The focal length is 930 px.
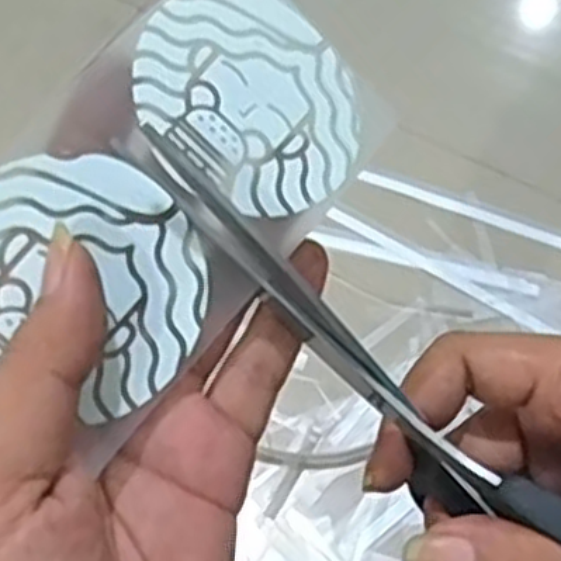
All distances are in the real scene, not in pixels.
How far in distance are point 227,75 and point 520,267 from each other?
493 mm

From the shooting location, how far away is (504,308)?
0.689m

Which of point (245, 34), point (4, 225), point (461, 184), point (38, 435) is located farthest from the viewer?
point (461, 184)

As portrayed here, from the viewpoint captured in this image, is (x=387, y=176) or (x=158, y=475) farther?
(x=387, y=176)

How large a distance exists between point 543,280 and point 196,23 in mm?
498

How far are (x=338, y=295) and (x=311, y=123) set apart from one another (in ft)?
1.426

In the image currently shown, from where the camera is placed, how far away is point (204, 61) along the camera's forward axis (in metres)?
0.255

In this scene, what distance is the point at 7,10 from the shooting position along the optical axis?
78.9 centimetres

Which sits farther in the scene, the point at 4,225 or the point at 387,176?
the point at 387,176

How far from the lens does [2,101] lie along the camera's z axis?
2.462 ft

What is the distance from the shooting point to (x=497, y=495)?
0.254 metres

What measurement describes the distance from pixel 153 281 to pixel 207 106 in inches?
1.96

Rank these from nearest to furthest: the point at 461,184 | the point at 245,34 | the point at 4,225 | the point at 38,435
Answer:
the point at 38,435 < the point at 4,225 < the point at 245,34 < the point at 461,184

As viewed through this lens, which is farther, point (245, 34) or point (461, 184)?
point (461, 184)

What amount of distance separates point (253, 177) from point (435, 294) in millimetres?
459

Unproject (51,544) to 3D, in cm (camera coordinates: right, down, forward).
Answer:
(-5.0, 5.7, 20.5)

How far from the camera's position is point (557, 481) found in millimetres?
302

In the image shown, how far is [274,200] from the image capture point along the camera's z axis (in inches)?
10.03

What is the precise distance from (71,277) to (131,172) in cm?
3.8

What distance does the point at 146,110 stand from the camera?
245 millimetres

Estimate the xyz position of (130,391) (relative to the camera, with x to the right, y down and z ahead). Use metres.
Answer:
(-0.039, 0.029, 0.245)

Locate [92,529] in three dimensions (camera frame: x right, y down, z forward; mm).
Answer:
(-43, 56, 215)

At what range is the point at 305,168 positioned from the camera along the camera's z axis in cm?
26.0
